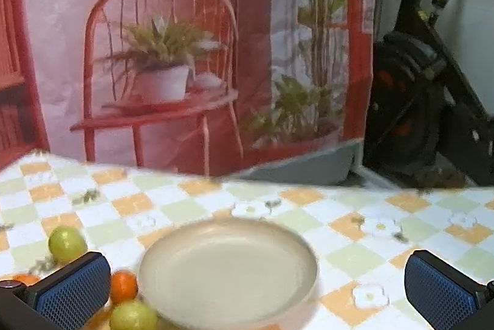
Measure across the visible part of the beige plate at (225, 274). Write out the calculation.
True span ≈ 19.4 cm
Edge pixels: (140, 289), (316, 261)
Span in pixels = √((316 − 140)² + (289 − 261)²) = 178 px
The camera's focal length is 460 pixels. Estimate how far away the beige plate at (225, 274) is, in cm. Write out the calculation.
Distance = focal length × true span ÷ span in pixels = 460 × 19.4 ÷ 178 = 50.1 cm
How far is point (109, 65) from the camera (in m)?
1.032
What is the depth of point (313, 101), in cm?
140.4
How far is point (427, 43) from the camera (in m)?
1.373
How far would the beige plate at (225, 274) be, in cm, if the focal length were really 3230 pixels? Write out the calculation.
Distance = focal length × true span ÷ span in pixels = 3230 × 19.4 ÷ 178 = 352.0 cm
